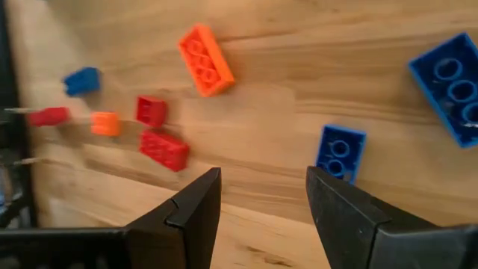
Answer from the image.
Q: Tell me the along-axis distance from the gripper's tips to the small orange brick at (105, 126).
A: The axial distance from the jaws to the small orange brick at (105, 126) is 228 mm.
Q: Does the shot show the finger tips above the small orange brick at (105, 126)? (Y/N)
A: N.
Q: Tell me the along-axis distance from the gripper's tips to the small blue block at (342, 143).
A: The axial distance from the jaws to the small blue block at (342, 143) is 87 mm.
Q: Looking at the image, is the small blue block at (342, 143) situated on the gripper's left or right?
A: To reach the small blue block at (342, 143), the hand has to go right.
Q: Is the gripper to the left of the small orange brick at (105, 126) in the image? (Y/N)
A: N
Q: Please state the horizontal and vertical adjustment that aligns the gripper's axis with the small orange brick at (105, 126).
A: To line the gripper up with the small orange brick at (105, 126) in its own frame, it should move 206 mm to the left and 52 mm down.
